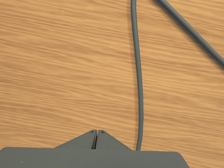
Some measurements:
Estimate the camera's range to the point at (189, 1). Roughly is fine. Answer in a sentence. The point at (189, 1) sits about 0.20 m away.
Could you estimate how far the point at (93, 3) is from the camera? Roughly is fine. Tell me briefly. Close to 0.20 m.
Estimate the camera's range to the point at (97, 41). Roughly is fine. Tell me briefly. Depth: 0.21 m.
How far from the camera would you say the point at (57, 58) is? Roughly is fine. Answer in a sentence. It's roughly 0.22 m from the lens.
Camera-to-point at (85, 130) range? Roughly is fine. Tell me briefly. 0.24 m or so.
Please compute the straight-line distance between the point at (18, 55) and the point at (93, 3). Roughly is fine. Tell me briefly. Roughly 0.11 m in a straight line.
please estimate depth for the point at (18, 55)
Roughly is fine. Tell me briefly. Roughly 0.22 m from the viewpoint.
